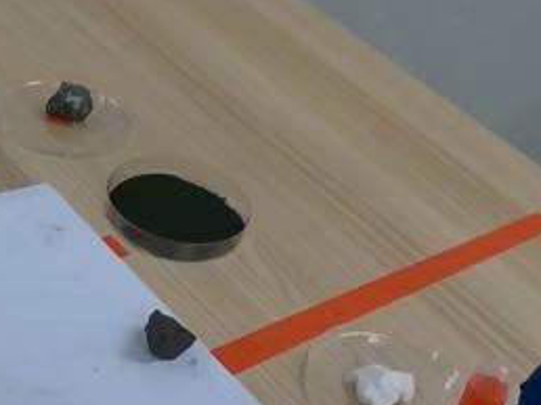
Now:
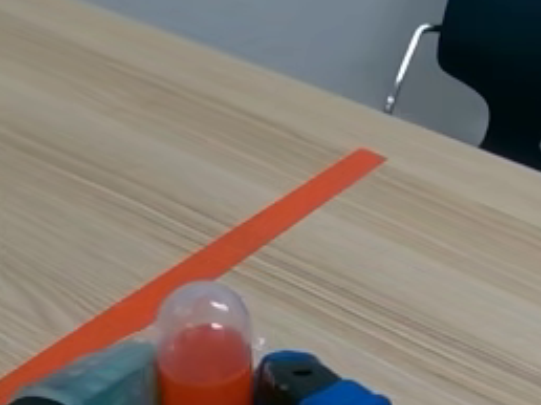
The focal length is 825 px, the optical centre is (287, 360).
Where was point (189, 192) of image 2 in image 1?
[399, 219]
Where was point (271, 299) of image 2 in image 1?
[445, 321]
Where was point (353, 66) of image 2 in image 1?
out of view
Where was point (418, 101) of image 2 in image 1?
out of view
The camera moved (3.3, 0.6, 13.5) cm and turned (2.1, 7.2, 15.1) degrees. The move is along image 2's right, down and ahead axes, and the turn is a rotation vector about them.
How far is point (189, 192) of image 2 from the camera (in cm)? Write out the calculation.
Match in image 1: (399, 219)
Lens distortion: small
Without the rotation = (399, 219) rotated by (-2.1, -7.2, -15.1) degrees = (259, 240)
Parallax in x = 259 − 189 = 70 px
Pixels from centre = 259 − 287 = -28 px
Depth = (focal length × move right − pixels from centre × move ahead) ÷ parallax = (825 × 3.3 − (-28) × 13.5) ÷ 70 = (2722.5 − (-378)) ÷ 70 = 3100.5 ÷ 70 = 44.3 cm
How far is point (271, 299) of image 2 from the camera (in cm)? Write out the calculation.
Match in image 1: (445, 321)
Lens distortion: small
Without the rotation = (445, 321) rotated by (-2.1, -7.2, -15.1) degrees = (329, 326)
Parallax in x = 329 − 271 = 58 px
Pixels from centre = 329 − 287 = 42 px
Depth = (focal length × move right − pixels from centre × move ahead) ÷ parallax = (825 × 3.3 − 42 × 13.5) ÷ 58 = (2722.5 − 567) ÷ 58 = 2155.5 ÷ 58 = 37.2 cm
